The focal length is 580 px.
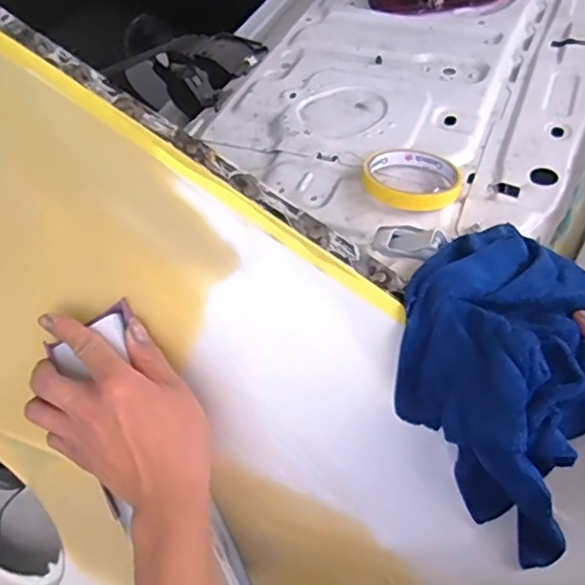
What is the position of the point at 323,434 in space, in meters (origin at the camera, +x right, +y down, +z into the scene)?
(0.022, 0.102, 0.411)

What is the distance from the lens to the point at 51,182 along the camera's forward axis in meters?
0.44

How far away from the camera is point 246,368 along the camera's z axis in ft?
1.36

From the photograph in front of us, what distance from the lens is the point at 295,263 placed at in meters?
0.41

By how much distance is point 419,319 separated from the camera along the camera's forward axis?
15.61 inches

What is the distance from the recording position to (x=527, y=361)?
354mm

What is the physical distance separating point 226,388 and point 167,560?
12.6 centimetres

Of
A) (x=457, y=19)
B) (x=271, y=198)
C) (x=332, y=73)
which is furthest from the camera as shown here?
(x=457, y=19)

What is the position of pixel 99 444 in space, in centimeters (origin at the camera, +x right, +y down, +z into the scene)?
(-12.7, 10.0, 37.7)

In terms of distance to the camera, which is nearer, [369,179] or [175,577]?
[175,577]

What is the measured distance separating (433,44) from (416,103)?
0.417ft

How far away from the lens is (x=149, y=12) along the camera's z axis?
143.3 centimetres

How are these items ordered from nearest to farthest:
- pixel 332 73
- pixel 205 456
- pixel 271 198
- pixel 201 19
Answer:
pixel 205 456
pixel 271 198
pixel 332 73
pixel 201 19

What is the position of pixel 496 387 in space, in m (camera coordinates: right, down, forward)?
(0.125, 0.059, 0.352)

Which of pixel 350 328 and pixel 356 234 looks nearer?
pixel 350 328

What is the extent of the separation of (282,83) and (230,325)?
1.152ft

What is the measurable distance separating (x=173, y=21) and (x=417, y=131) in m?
1.07

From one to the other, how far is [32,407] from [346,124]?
0.40m

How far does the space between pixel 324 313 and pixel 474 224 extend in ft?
0.55

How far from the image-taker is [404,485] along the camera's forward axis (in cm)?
40.1

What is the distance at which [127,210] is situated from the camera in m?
0.43

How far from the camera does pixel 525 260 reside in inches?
16.62
